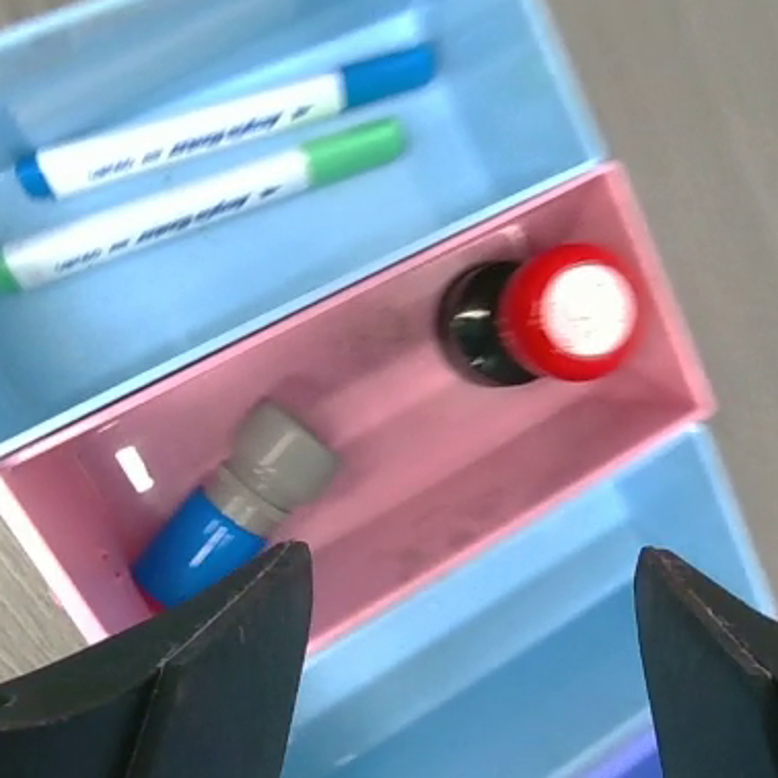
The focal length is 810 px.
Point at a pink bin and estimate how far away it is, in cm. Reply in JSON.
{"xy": [402, 431], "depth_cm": 26.9}
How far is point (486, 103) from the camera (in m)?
0.24
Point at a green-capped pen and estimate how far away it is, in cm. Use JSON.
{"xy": [196, 206], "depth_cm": 22.6}
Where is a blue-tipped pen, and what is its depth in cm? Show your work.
Location: (225, 126)
Edges: (20, 183), (435, 61)
Size in pixels = sqrt((435 - 20)**2 + (183 - 61)**2) = 433 px
Real size ~ 12.3 cm
Depth = focal length * real size / size in pixels = 810 * 12.3 / 433 = 23.0 cm
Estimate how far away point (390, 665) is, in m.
0.28
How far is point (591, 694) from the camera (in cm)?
25.8
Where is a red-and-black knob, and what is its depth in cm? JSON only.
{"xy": [548, 317], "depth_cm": 20.0}
